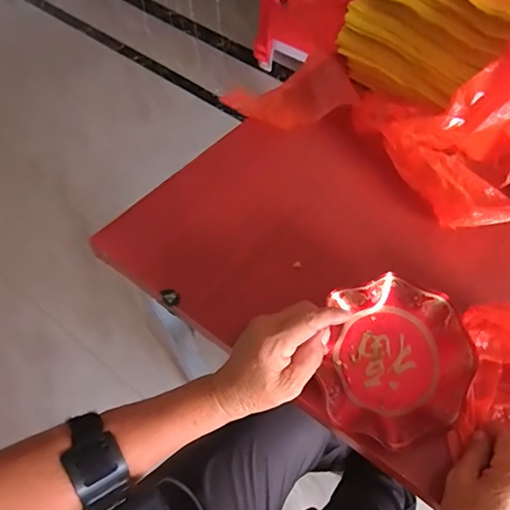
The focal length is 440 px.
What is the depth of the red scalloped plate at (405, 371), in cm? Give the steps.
Endpoints: (392, 273), (392, 450)
Physical size ≈ 15.4 cm
Size in the image = 450 - 273 = 177 px
Distance from the camera = focal length × physical size / size in the image = 440 × 15.4 / 177 = 38.3 cm
